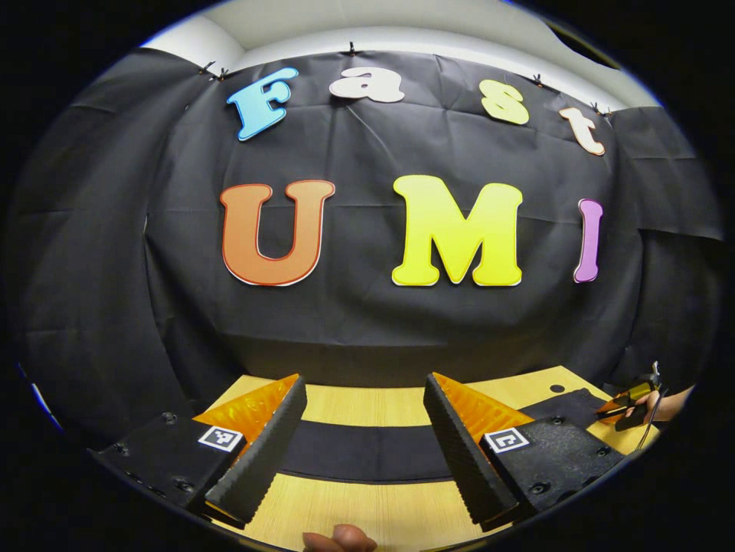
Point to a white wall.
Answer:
[420,19]

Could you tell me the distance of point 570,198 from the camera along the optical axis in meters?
0.54

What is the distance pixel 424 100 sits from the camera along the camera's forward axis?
52.1 cm

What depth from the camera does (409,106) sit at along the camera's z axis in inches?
20.85

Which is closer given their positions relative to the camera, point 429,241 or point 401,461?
point 401,461

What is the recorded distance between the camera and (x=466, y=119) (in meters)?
0.53

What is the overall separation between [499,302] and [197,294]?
0.86 meters

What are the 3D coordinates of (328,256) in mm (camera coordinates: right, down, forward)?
(-93, -54, 585)

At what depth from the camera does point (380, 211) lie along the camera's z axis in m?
0.57

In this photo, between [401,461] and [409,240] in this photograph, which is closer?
[401,461]

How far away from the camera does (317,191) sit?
0.56 m

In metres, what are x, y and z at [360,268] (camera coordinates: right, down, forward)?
(-0.016, -0.020, 0.588)

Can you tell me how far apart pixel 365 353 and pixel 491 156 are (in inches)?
27.55

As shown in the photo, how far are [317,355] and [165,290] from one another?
53.9 cm

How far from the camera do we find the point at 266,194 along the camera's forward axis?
567 mm

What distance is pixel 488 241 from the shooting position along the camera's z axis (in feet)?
1.86

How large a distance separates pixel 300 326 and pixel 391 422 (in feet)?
1.23
